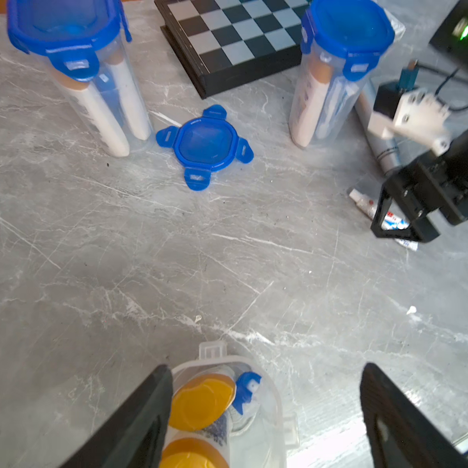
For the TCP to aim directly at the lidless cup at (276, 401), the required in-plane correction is 0.3 inches to the right and 6.3 inches down.
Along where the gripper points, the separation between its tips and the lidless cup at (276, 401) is 3.6 inches.
